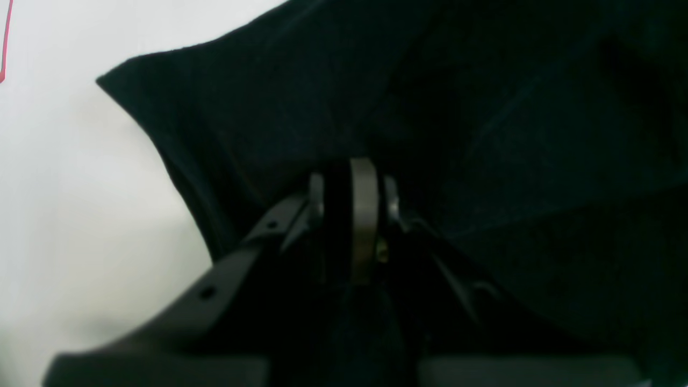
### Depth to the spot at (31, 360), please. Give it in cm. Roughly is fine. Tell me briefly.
Roughly 19 centimeters.

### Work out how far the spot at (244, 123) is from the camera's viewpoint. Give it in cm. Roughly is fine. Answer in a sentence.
It's 13 centimeters away.

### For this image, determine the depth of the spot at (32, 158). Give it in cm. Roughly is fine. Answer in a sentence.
It's 17 centimeters away.

